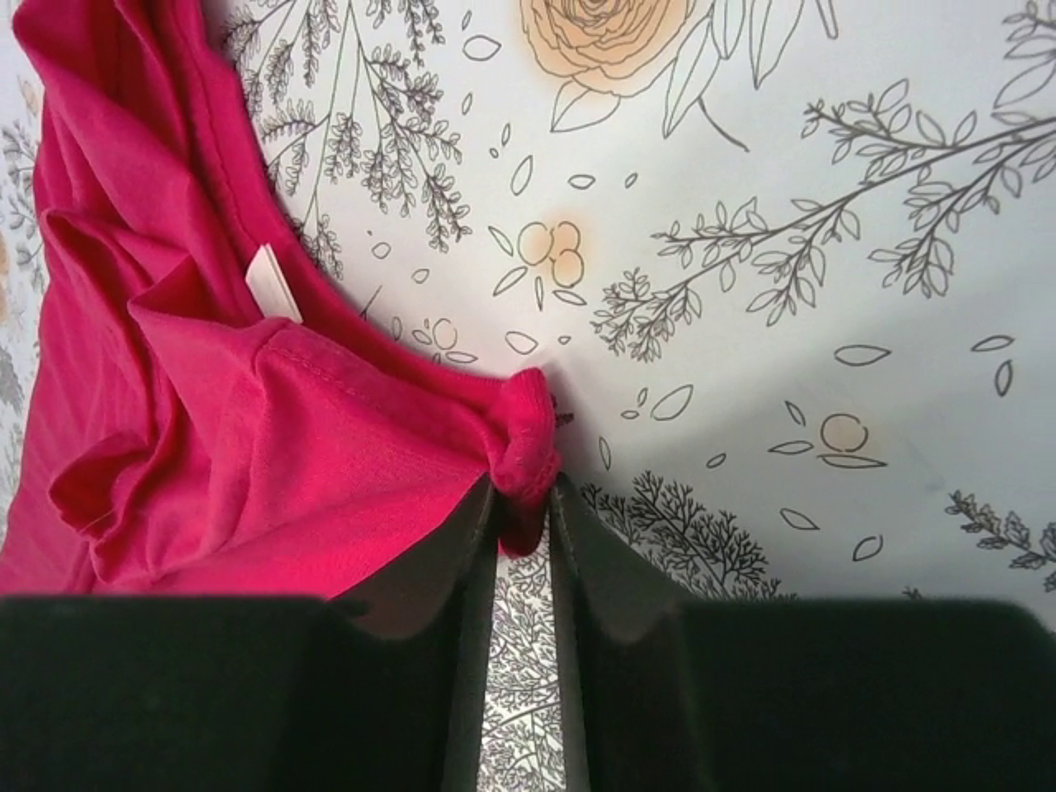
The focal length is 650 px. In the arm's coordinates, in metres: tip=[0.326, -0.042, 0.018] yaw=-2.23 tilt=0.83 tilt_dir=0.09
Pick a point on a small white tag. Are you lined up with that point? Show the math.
Small white tag: at (266, 281)
Where the gripper would land if it went straight down: (522, 486)
Offset right in the picture ≈ -0.093 m
Offset up in the picture ≈ 0.040 m
Picture right, in the arm's axes = (cos(yaw), sin(yaw)) = (cos(-2.23), sin(-2.23)) = (-0.612, -0.790)
Picture up, in the arm's axes = (-sin(yaw), cos(yaw)) = (0.790, -0.612)
Move = offset right × picture right + offset up × picture up = -0.093 × (-0.612, -0.790) + 0.040 × (0.790, -0.612) = (0.089, 0.049) m
Target = tip + move = (0.326, -0.042) + (0.089, 0.049) = (0.415, 0.007) m
Length of the move = √(0.089² + 0.049²) = 0.102 m
Lined up (within 0.02 m)? 0.102 ≥ 0.02, so no
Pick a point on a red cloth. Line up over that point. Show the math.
Red cloth: at (218, 446)
Where the gripper would land if it went straight down: (522, 486)
Offset right in the picture ≈ -0.104 m
Offset up in the picture ≈ -0.010 m, after correcting for the viewing angle (in raw pixels, the point is above the landing spot)
Picture right, in the arm's axes = (cos(yaw), sin(yaw)) = (cos(-2.23), sin(-2.23)) = (-0.612, -0.790)
Picture up, in the arm's axes = (-sin(yaw), cos(yaw)) = (0.790, -0.612)
Move = offset right × picture right + offset up × picture up = -0.104 × (-0.612, -0.790) + (-0.010) × (0.790, -0.612) = (0.056, 0.088) m
Target = tip + move = (0.326, -0.042) + (0.056, 0.088) = (0.382, 0.046) m
Length of the move = √(0.056² + 0.088²) = 0.104 m
Lined up before moving (within 0.02 m)? 0.104 ≥ 0.02, so no
